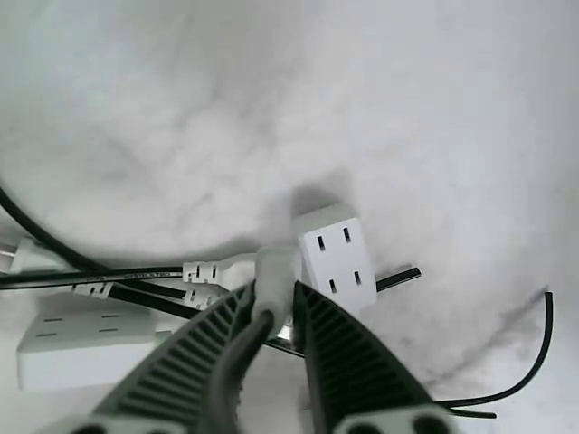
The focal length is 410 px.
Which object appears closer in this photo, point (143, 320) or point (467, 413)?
point (143, 320)

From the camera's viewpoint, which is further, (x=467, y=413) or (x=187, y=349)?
(x=467, y=413)

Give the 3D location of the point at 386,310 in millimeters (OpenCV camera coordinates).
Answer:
(53, 50, 221)

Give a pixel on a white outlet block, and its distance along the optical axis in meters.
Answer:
[336,258], 0.194 meters

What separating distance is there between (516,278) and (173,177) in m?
0.195

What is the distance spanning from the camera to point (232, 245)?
0.193 meters

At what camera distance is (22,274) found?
0.163m

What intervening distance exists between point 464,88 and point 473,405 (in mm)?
189

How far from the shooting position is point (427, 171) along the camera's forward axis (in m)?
0.204

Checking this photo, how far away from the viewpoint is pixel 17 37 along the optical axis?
15.4 cm

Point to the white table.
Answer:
(407, 108)

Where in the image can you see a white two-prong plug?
(276, 269)

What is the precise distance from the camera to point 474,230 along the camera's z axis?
8.62 inches

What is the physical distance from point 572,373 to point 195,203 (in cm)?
26.4

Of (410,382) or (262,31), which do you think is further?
(262,31)

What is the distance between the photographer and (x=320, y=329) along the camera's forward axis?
108mm

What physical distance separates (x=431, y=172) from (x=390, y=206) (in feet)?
0.088

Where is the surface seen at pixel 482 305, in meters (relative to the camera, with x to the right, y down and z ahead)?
(0.110, 0.050, 0.234)

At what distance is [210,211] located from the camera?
0.186 m

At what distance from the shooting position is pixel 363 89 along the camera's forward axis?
18.7cm
